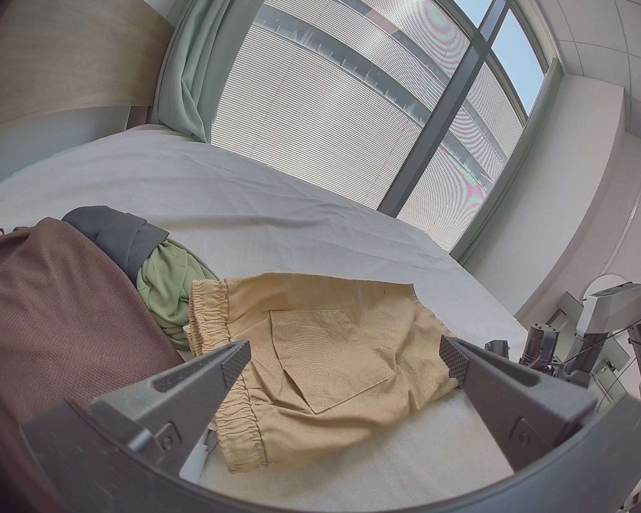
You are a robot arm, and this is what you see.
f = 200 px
Tell me the distance from the viewpoint to pixel (451,218).
[A] 118.8 in
[B] 225.3 in
[C] 62.6 in
-> C
What's the distance to pixel (379,66) from the camera position?
[A] 33.8 in
[B] 22.5 in
-> A
If you measured straight from pixel (353,253) to pixel (291,244) with a ruler, what would you get?
[A] 1.6 in
[B] 7.5 in
[C] 3.5 in
-> B
